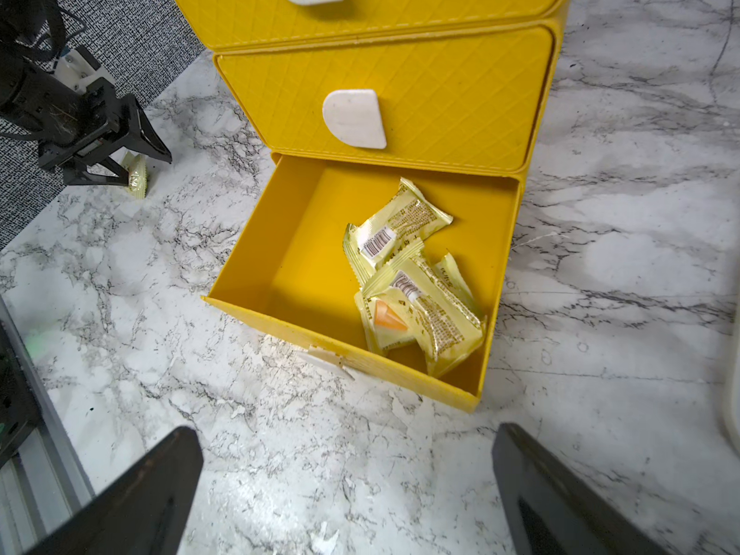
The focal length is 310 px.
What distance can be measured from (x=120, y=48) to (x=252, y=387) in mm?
669

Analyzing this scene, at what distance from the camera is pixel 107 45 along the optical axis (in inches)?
20.25

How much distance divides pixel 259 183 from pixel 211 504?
0.296 metres

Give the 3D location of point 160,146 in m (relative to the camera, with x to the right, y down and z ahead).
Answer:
(-0.274, -0.159, 0.379)

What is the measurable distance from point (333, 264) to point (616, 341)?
0.204m

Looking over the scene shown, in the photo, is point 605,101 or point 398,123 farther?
point 605,101

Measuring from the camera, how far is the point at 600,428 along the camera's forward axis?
0.189 m

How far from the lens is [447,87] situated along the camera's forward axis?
0.151m

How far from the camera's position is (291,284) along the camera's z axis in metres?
0.278

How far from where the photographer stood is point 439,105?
16.0cm

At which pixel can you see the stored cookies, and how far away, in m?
(413, 283), 0.205 m

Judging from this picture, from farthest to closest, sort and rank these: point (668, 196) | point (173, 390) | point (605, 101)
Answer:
point (605, 101)
point (173, 390)
point (668, 196)

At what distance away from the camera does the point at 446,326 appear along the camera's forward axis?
0.611 ft

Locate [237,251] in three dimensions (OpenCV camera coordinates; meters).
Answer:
(-0.105, -0.020, 0.237)

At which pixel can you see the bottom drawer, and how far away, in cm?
[292, 241], 29.4 cm

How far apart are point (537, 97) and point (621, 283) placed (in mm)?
144

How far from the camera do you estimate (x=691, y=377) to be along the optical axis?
0.191m

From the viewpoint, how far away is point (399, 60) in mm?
148

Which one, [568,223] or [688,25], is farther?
[688,25]
